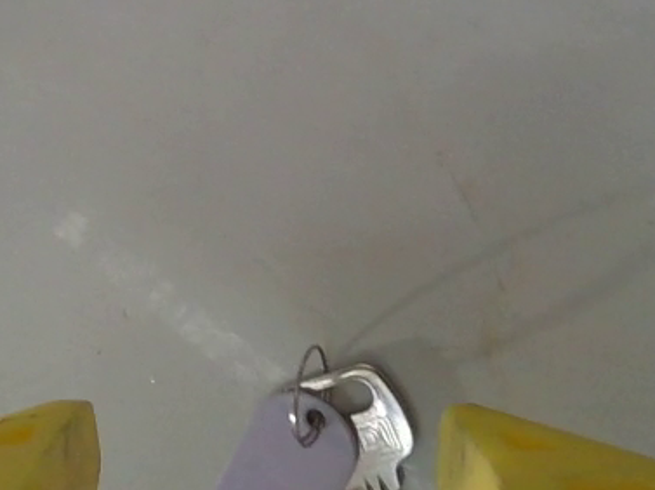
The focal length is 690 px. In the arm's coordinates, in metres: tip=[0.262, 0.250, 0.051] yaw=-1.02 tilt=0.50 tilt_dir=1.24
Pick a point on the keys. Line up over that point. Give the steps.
Keys: pixel (304, 478)
Going straight down, the gripper lands at: (333, 350)
Error right in the picture ≈ -0.005 m
Error up in the picture ≈ -0.027 m
Picture right, in the arm's axes = (cos(yaw), sin(yaw)) = (cos(-1.02), sin(-1.02)) = (0.523, -0.852)
Picture up, in the arm's axes = (-sin(yaw), cos(yaw)) = (0.852, 0.523)
Move = error right · picture right + error up · picture up = -0.005 · (0.523, -0.852) + (-0.027) · (0.852, 0.523) = (-0.026, -0.010) m
Goal = tip + move = (0.262, 0.250) + (-0.026, -0.010) = (0.236, 0.240) m
Distance to move = √((-0.026)² + (-0.010)²) = 0.028 m
Lined up before moving (within 0.02 m)? 0.028 ≥ 0.02, so no
